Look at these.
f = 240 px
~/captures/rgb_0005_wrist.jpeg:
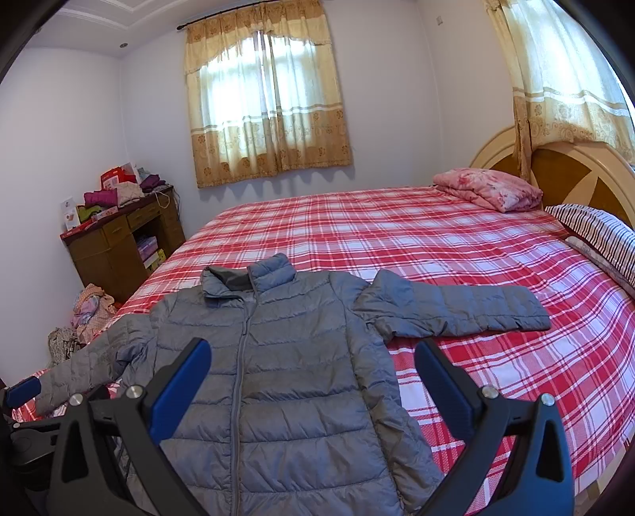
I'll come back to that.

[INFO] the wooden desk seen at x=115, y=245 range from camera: 1264mm
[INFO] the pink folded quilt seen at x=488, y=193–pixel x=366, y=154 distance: 1255mm
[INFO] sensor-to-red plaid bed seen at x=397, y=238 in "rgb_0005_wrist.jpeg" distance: 685mm
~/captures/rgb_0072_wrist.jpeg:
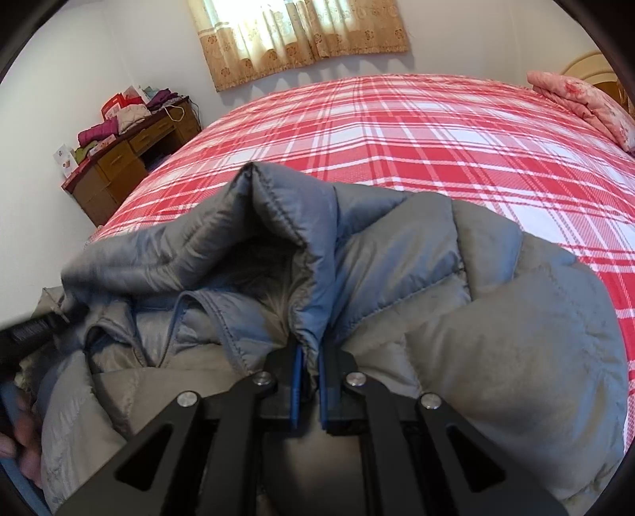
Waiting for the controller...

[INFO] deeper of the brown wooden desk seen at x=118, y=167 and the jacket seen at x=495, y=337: the brown wooden desk
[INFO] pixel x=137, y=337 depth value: 139mm
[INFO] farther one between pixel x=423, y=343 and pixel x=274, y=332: pixel x=274, y=332
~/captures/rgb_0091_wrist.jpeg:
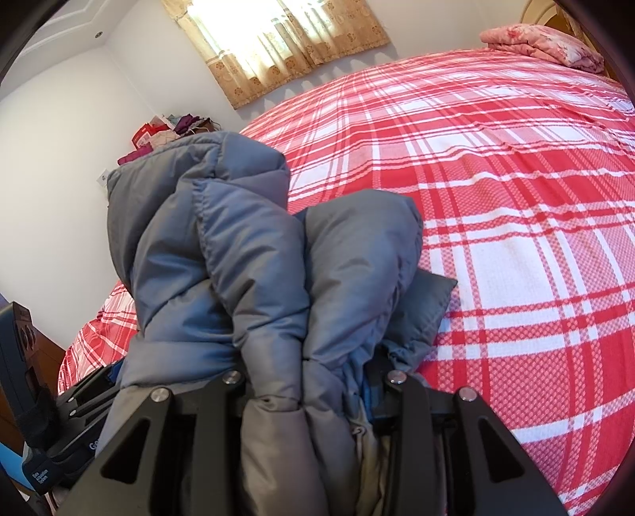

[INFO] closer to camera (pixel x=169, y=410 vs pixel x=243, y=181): pixel x=169, y=410
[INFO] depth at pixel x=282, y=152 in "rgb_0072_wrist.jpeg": 287mm
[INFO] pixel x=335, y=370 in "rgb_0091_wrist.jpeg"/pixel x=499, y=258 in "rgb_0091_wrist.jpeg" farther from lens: pixel x=499, y=258 in "rgb_0091_wrist.jpeg"
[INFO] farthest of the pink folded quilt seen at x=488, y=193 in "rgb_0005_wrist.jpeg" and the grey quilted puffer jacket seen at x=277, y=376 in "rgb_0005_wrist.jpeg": the pink folded quilt
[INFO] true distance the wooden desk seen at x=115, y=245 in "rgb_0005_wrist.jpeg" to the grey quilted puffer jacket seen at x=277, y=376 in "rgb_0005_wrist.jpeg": 1635mm
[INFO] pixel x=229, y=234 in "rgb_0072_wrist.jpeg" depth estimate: 111mm
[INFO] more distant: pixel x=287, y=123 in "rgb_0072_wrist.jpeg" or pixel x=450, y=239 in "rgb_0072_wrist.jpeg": pixel x=287, y=123 in "rgb_0072_wrist.jpeg"
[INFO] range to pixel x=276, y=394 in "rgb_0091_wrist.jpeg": 69mm
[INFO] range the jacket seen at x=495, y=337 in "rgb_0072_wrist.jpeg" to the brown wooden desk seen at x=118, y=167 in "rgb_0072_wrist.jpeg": 1633mm
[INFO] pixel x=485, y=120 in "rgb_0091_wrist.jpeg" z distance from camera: 210mm
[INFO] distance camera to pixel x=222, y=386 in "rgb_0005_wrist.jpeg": 292mm
